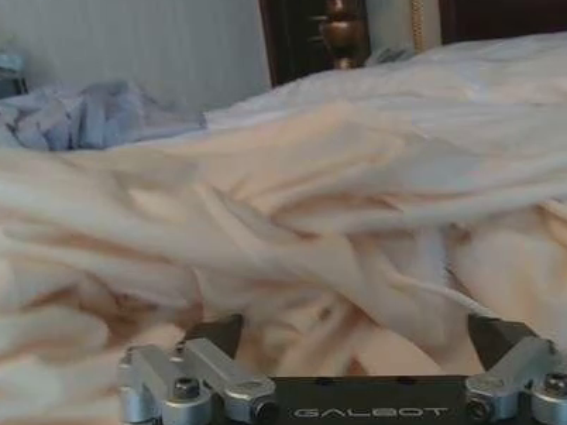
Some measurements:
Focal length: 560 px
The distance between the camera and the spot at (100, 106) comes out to 1.0 m.
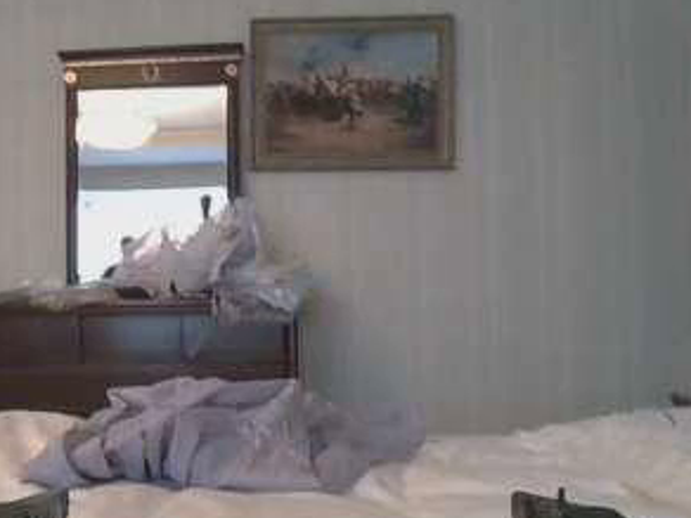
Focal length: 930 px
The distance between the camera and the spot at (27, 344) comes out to 3.2 m.
